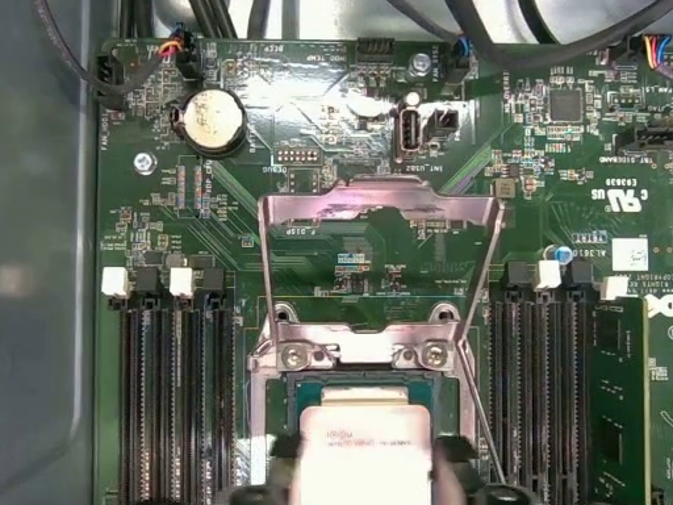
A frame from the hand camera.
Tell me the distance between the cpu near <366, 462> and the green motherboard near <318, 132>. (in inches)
roughly 4.5 inches
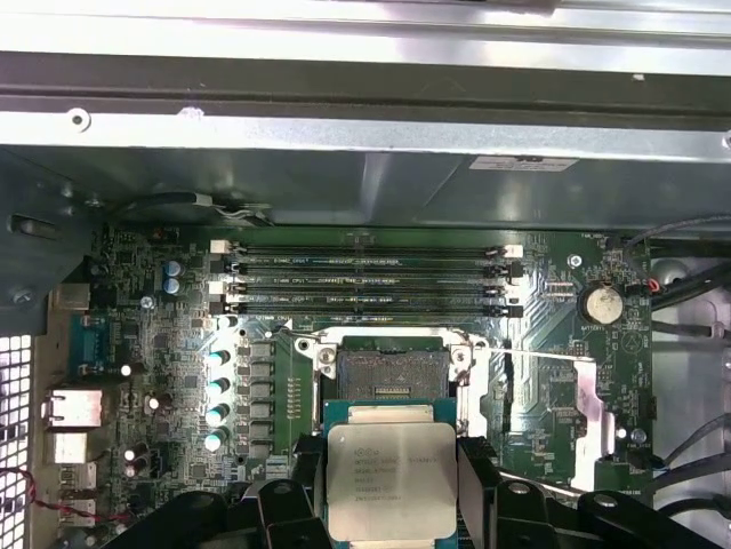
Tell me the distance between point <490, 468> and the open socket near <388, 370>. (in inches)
roughly 4.6 inches
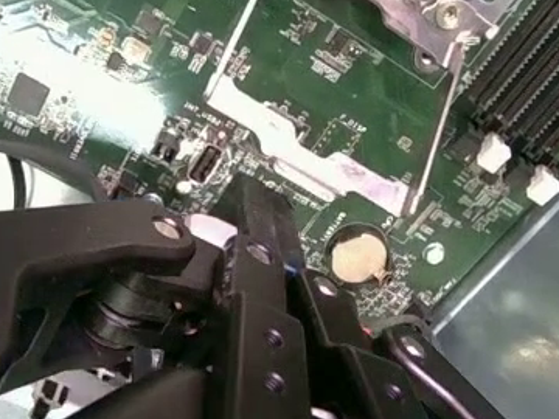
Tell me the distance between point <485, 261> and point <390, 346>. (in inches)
roughly 4.9 inches
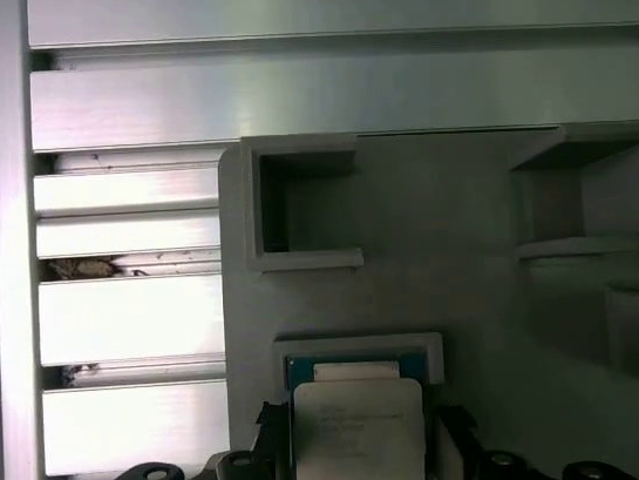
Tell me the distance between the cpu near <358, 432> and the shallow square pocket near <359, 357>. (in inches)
roughly 1.0 inches
